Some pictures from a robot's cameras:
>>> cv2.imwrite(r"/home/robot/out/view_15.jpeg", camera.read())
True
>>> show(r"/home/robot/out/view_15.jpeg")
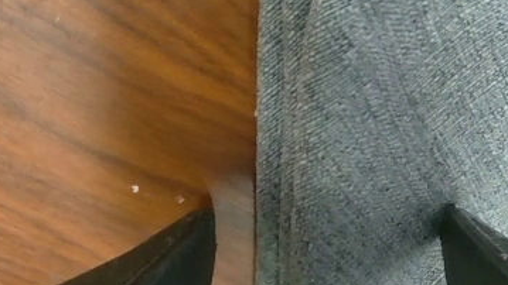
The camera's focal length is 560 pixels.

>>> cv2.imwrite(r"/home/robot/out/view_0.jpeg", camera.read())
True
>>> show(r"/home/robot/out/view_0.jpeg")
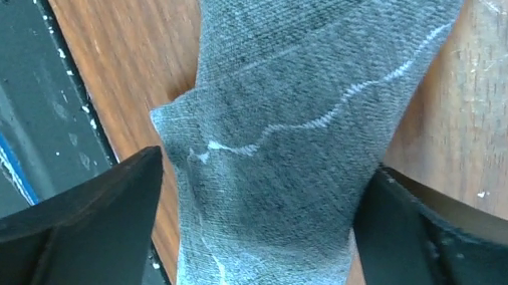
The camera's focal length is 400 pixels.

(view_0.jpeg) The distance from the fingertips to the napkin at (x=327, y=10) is 6.6 cm.
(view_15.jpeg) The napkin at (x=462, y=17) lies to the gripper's right.
